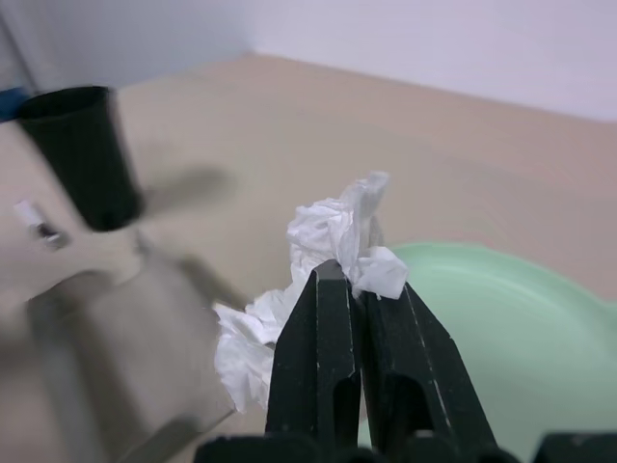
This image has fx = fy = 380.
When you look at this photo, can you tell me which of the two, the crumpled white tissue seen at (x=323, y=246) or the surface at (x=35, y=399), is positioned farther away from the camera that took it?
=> Between the crumpled white tissue seen at (x=323, y=246) and the surface at (x=35, y=399), the greater distance from the camera belongs to the surface at (x=35, y=399).
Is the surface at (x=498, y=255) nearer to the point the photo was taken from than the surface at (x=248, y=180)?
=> Yes
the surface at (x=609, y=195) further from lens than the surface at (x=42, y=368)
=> Yes
